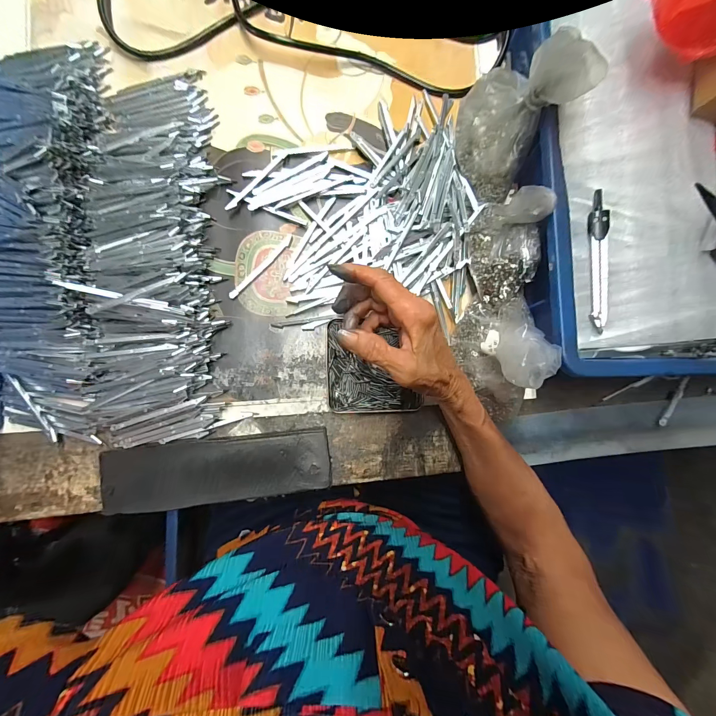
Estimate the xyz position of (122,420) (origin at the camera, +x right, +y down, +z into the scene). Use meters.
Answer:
(-0.222, 0.059, 0.299)

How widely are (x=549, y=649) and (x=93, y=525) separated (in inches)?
17.87

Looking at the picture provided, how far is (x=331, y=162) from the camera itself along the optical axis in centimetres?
34.0

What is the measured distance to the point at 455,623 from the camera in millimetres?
228

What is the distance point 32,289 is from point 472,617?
46.4cm

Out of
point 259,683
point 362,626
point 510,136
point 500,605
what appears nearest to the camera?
point 259,683

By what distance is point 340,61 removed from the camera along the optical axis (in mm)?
358

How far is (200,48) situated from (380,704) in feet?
1.911

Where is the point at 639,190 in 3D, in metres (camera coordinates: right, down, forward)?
(0.229, -0.137, 0.257)

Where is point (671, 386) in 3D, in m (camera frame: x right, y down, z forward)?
(0.337, 0.031, 0.340)

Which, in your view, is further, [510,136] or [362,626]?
[510,136]

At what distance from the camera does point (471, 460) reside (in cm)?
29.3

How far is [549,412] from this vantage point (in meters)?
0.329

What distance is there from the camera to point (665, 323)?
25.1 centimetres

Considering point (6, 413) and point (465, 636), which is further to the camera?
point (6, 413)

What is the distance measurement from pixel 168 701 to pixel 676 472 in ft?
4.992

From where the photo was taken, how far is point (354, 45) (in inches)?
14.09

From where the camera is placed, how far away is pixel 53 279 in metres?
0.276

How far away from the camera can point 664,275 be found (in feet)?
0.826

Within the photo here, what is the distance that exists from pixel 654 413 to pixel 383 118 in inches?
16.91

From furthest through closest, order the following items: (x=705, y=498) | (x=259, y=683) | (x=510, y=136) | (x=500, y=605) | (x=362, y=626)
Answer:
(x=705, y=498), (x=510, y=136), (x=500, y=605), (x=362, y=626), (x=259, y=683)
